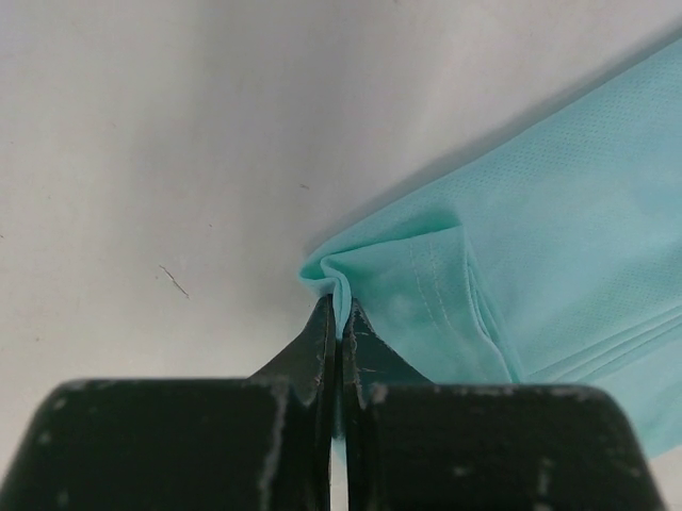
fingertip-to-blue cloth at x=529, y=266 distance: 7.8 cm
